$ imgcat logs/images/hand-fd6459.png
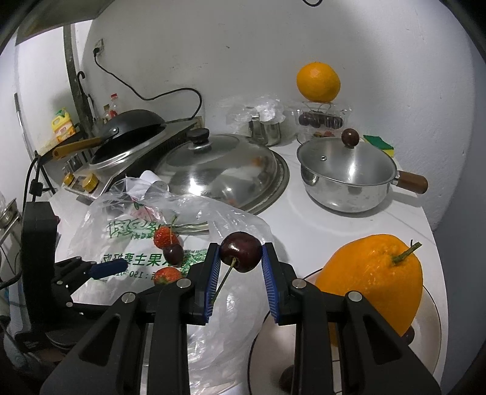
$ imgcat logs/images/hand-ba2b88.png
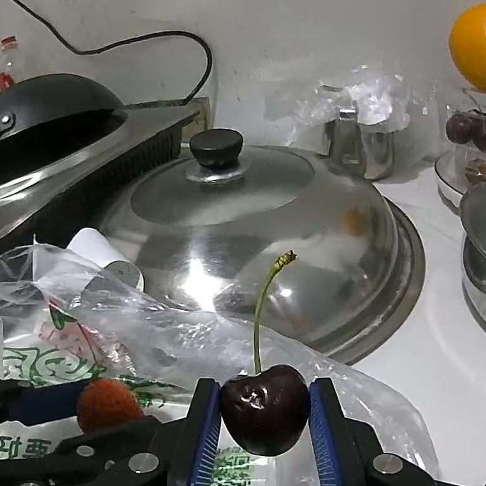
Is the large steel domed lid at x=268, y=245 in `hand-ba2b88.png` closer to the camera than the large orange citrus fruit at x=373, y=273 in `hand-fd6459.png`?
no
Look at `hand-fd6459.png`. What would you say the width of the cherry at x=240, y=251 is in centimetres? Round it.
3 cm
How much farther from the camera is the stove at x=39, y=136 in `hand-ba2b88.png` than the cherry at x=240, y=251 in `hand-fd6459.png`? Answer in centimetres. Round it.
30 cm
